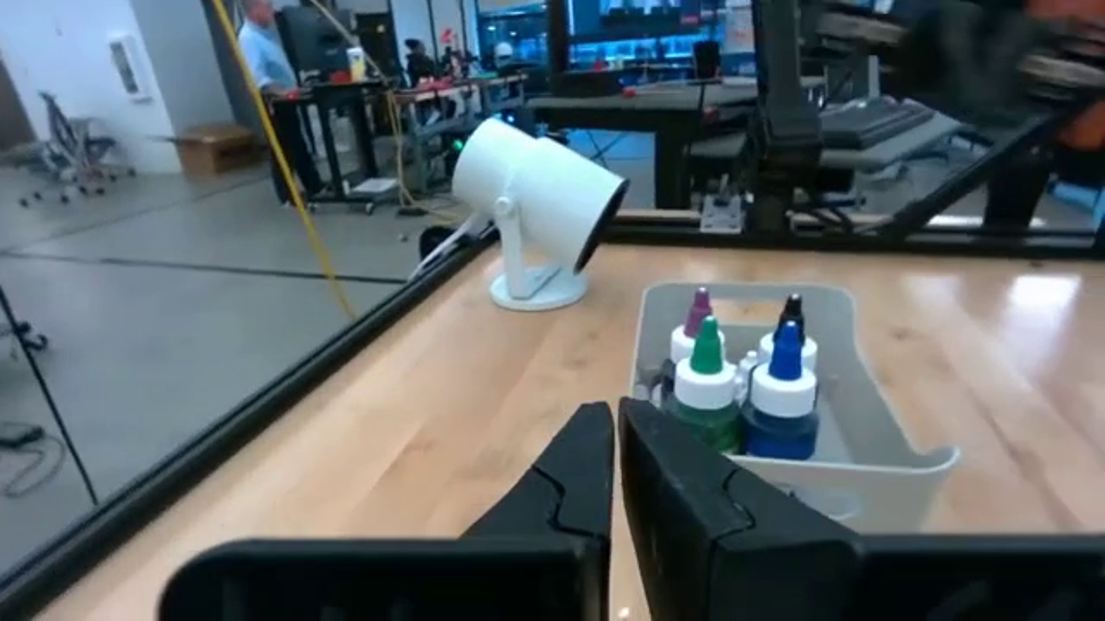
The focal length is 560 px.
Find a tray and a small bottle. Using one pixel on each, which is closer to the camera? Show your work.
Tray: pixel (869, 482), depth ~ 22.2 cm
Small bottle: pixel (781, 420), depth ~ 25.4 cm
Compare the depths: 22.2 < 25.4
Answer: tray
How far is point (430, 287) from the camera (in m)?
0.641
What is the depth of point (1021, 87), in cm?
35.9
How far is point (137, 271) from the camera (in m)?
3.213
